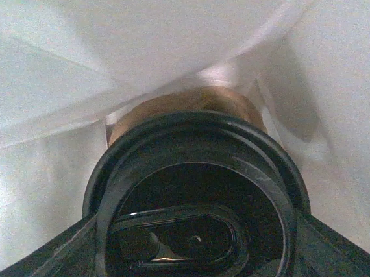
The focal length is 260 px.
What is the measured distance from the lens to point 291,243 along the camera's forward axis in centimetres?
8.4

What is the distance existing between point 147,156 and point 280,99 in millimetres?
107

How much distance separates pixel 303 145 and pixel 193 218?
9.8cm

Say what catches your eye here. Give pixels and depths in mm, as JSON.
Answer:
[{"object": "black-lidded cream paper cup", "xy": [193, 172], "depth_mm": 87}]

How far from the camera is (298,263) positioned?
8.1 centimetres

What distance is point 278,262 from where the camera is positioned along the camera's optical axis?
0.089m

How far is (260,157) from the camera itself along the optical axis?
9.1 centimetres

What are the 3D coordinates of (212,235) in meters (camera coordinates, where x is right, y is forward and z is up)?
(0.010, 0.092, -0.035)

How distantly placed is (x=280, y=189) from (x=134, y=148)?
53 mm

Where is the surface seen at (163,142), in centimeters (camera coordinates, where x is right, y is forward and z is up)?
(-0.7, 8.9, -0.1)

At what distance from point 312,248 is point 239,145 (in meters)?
0.038

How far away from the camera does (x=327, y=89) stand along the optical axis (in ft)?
0.413

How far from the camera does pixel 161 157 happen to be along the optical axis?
8.3 centimetres

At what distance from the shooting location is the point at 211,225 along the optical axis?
0.298ft

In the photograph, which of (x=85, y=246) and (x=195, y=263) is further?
(x=195, y=263)

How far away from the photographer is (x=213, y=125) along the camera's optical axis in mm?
92

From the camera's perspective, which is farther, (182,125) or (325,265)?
(182,125)

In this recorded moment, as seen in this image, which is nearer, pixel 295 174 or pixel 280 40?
pixel 295 174
